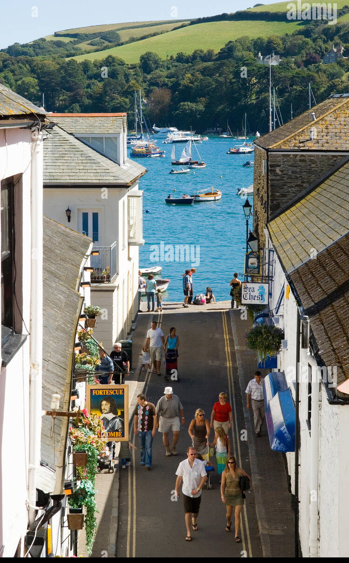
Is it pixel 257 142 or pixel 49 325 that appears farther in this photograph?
pixel 257 142

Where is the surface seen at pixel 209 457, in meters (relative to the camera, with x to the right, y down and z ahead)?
(0.78, 3.94, 16.84)

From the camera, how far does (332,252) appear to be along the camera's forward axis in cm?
1264

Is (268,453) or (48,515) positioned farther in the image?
(268,453)

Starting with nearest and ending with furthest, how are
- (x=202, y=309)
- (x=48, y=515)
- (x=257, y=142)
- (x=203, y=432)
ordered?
(x=48, y=515) < (x=203, y=432) < (x=257, y=142) < (x=202, y=309)

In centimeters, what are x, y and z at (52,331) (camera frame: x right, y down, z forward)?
(-161, 66, 991)

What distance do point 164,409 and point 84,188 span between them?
11.2m

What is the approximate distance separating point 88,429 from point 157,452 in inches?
191

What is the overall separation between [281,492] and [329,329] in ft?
21.6

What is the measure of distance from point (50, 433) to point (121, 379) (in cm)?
1055

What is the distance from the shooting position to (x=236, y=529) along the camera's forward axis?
41.6ft

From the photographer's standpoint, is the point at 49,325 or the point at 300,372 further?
the point at 300,372

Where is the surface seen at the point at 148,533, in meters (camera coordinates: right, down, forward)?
(-0.45, 4.39, 13.13)

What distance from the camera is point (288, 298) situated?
1581 cm

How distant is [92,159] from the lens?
84.3 ft

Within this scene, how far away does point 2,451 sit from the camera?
549 centimetres

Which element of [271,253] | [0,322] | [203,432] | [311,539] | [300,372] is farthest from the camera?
[271,253]

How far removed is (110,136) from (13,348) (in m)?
21.7

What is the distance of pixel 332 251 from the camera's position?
12.7 m

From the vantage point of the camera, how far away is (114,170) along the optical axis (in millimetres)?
25521

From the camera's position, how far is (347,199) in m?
16.2

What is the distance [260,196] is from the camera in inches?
1054

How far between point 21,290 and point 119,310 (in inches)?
790
